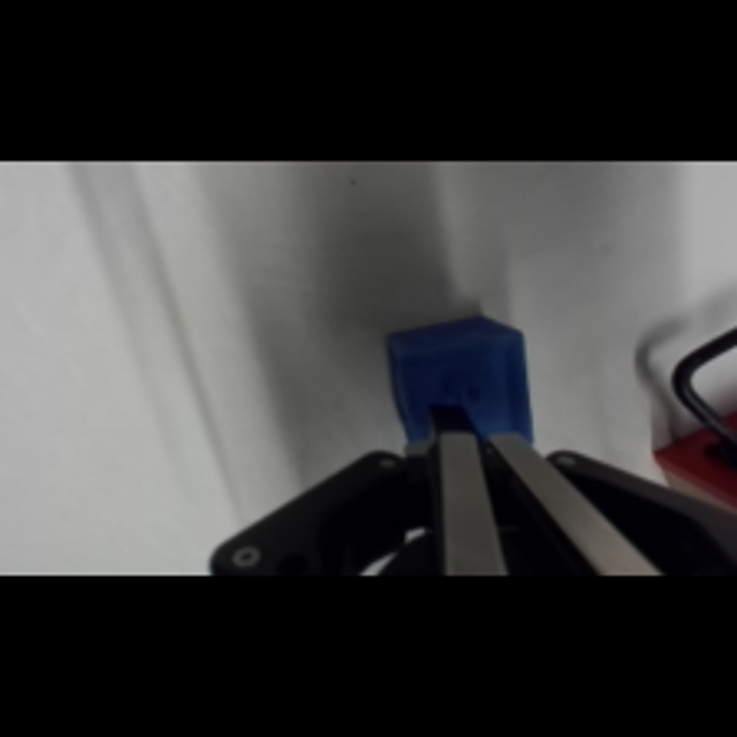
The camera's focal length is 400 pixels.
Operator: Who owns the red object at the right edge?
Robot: Can't tell from the photo.
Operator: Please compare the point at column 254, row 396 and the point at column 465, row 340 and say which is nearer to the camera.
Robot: The point at column 465, row 340.
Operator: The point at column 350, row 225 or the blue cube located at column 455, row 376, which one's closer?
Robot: The blue cube located at column 455, row 376.
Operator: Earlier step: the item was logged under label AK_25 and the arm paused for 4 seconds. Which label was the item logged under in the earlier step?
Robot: The item was logged under label AK_25.
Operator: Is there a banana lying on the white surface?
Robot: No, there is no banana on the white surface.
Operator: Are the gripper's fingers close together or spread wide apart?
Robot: The gripper's fingers are close together.
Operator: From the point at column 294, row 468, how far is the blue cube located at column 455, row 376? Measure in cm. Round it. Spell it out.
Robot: Twelve centimetres.
